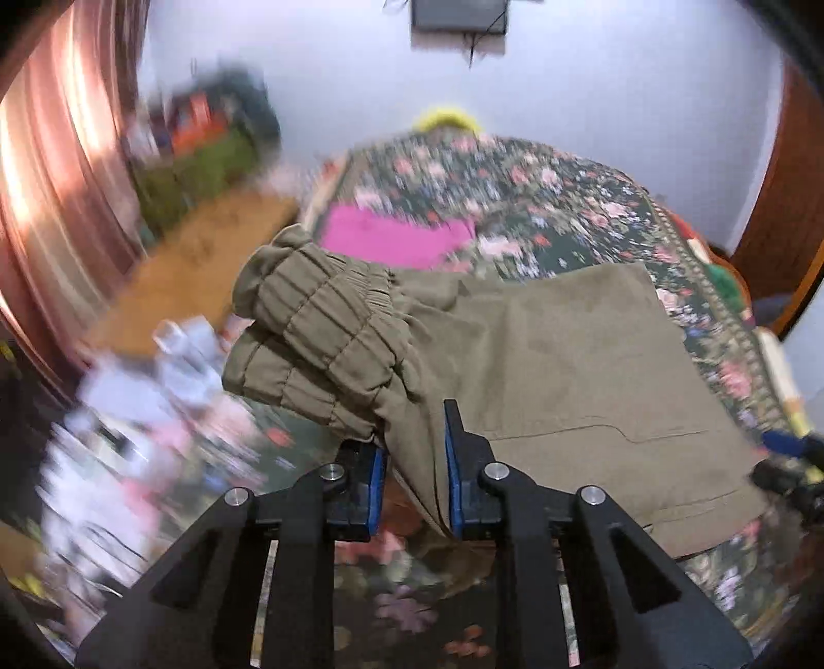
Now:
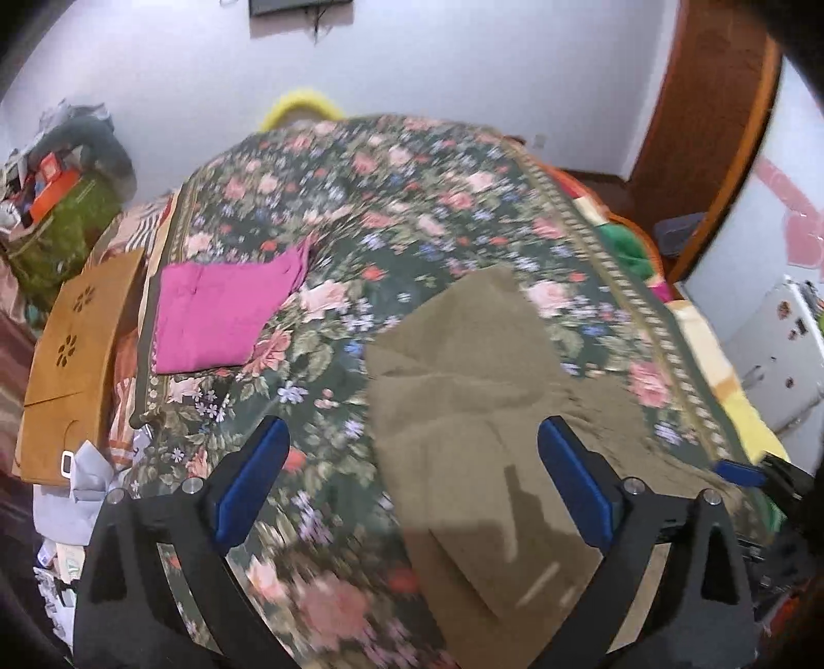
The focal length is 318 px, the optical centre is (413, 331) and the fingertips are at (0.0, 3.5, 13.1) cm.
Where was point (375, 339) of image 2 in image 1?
[540, 281]
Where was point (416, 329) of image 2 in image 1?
[576, 282]
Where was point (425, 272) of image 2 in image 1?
[578, 251]
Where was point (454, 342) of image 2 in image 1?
[602, 301]
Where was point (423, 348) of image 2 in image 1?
[578, 296]
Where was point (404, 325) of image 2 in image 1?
[565, 277]
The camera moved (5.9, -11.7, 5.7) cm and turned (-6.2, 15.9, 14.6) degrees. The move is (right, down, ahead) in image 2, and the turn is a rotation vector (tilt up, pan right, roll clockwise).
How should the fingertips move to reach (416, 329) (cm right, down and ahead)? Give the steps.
In image 1: (576, 282)
Lens distortion: too large to triangulate
Estimated depth ≈ 27.4 cm
Right of the camera = (x - centre x) × depth / focal length = (416 - 413) × 27.4 / 318 = 0.3 cm
Down from the camera = (y - centre y) × depth / focal length = (329 - 331) × 27.4 / 318 = -0.2 cm
From the fingertips = (right, down, depth) - fingertips = (0.3, -0.2, 27.4) - (0.0, 3.5, 13.1) = (0.3, -3.7, 14.3) cm
Would the fingertips close on that exact spot? no
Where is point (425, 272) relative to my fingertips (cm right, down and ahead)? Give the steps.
In image 1: (578, 251)
Lens distortion: too large to triangulate
Estimated depth ≈ 32.3 cm
Right of the camera = (x - centre x) × depth / focal length = (425 - 413) × 32.3 / 318 = 1.2 cm
Down from the camera = (y - centre y) × depth / focal length = (272 - 331) × 32.3 / 318 = -6.0 cm
From the fingertips = (right, down, depth) - fingertips = (1.2, -6.0, 32.3) - (0.0, 3.5, 13.1) = (1.2, -9.5, 19.2) cm
Would the fingertips close on that exact spot? no
